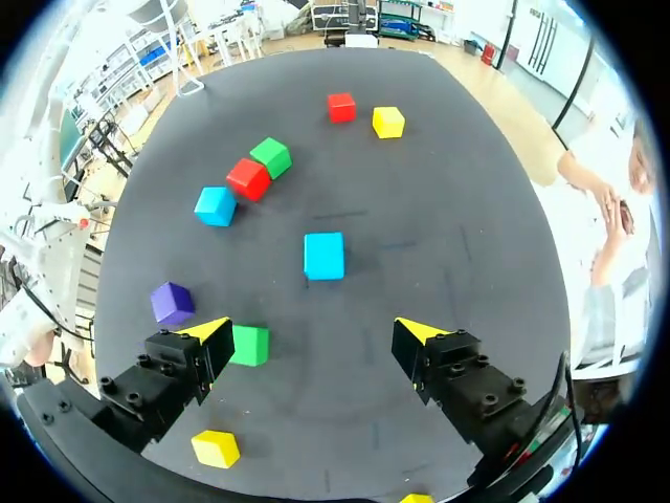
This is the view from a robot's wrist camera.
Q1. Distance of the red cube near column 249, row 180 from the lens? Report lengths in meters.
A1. 0.203 meters

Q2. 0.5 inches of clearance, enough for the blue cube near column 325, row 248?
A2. no

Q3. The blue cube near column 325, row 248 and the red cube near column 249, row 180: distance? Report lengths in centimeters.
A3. 10.3 centimeters

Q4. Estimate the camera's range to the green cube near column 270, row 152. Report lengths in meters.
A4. 0.215 meters

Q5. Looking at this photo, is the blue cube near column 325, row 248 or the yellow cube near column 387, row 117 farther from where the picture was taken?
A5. the yellow cube

